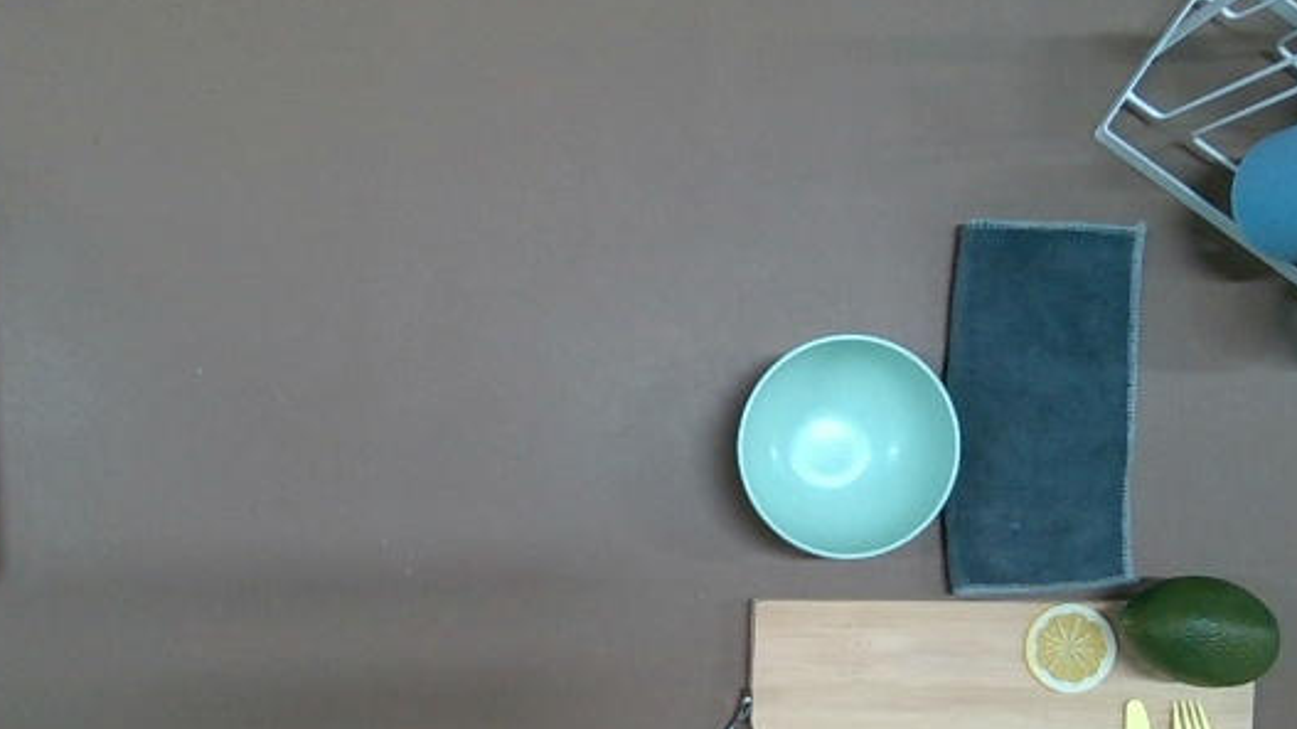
Operator: If you had to point to where the cutting board at <904, 722> is, would you point right or left of centre?
Robot: Right.
Operator: In a right-to-left scan of the image, is the cutting board at <904, 722> met before or after the midpoint?
Robot: Before.
